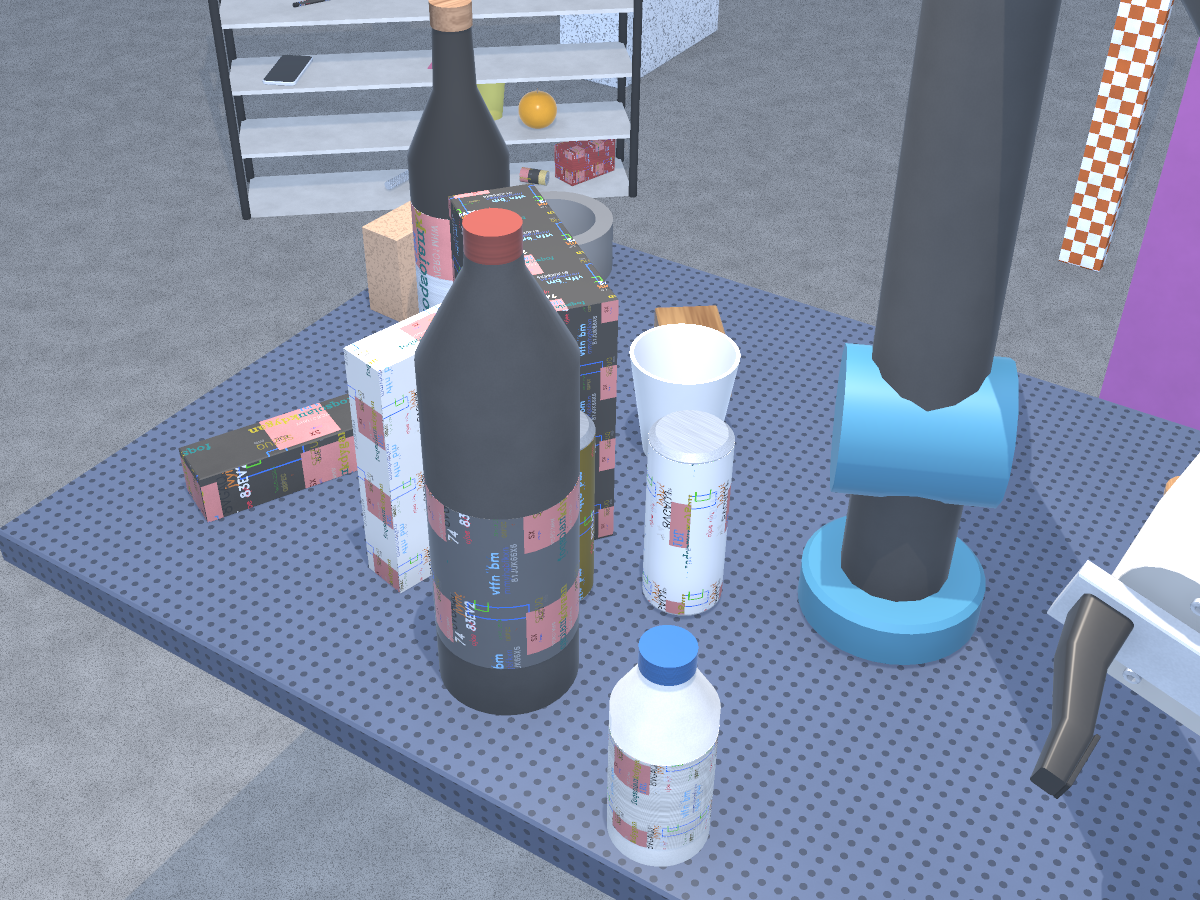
The range from the camera to the surface at (167, 63) is 370.2 cm.
Looking at the box at (270, 458) and the surface at (156, 369), the one further back is the surface at (156, 369).
The camera is separated from the surface at (943, 506) by 83.8 cm.
The can at (687, 511) has a depth from the camera of 86.0 cm.
The camera sees the cup at (682, 364) at a depth of 105.8 cm.
By my estimate, the surface at (773, 69) is 371.9 cm from the camera.
The vector from the can at (687, 511) to the box at (270, 458) has a length of 31.5 cm.
